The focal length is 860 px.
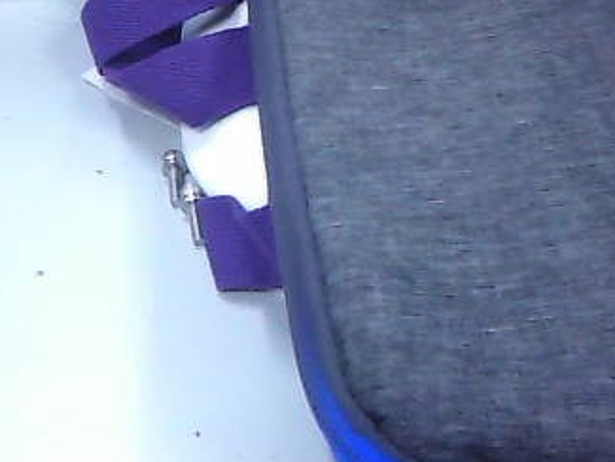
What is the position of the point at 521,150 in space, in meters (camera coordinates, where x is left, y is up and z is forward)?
(-0.058, 0.022, 0.238)

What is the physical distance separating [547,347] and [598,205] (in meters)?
0.049

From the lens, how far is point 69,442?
0.248 metres

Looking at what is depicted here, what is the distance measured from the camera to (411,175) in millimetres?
233

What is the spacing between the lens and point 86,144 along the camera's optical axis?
0.346m

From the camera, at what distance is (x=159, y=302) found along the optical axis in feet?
0.937

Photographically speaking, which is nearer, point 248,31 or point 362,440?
point 362,440

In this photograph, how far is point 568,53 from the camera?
0.267 metres

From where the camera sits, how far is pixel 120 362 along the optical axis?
0.268 meters

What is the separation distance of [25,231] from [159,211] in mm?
49

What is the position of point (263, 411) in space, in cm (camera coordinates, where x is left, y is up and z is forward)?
(1.3, -5.2, 25.6)

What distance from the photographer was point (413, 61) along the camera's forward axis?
10.55 inches

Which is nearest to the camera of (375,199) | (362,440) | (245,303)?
(362,440)

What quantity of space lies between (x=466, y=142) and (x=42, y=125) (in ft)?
0.638

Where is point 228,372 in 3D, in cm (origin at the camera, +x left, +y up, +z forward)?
(2.4, -4.3, 26.6)

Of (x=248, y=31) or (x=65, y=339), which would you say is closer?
(x=65, y=339)

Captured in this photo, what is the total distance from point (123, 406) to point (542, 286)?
0.413ft

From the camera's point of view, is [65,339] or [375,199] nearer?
[375,199]

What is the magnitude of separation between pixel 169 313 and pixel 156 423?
0.041m

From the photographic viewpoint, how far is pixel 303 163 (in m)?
0.239

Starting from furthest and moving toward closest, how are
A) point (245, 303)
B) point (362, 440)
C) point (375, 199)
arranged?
point (245, 303) → point (375, 199) → point (362, 440)

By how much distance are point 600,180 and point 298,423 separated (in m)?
0.107

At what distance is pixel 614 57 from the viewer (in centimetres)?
26.4
